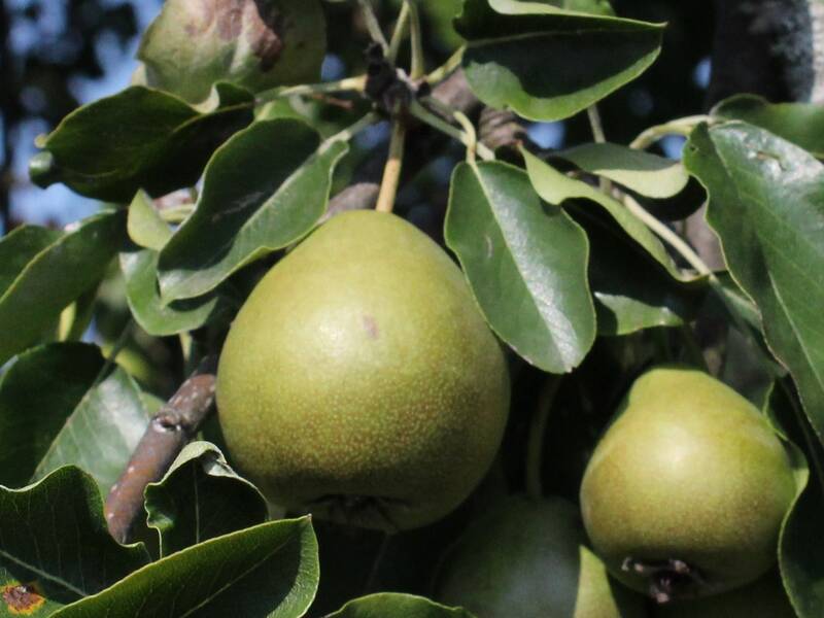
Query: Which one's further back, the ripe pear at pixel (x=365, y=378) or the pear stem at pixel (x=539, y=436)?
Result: The pear stem.
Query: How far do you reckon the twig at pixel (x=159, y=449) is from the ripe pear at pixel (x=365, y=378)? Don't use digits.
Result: Six centimetres.
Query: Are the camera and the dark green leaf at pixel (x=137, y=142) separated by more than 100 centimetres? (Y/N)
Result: N.
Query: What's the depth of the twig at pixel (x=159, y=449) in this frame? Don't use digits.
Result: Forty-nine centimetres.
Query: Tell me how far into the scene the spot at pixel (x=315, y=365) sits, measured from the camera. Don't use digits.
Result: Forty-six centimetres.
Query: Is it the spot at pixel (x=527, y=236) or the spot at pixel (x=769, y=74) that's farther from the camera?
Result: The spot at pixel (x=769, y=74).
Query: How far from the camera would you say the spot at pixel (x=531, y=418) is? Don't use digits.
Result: Fifty-four centimetres.
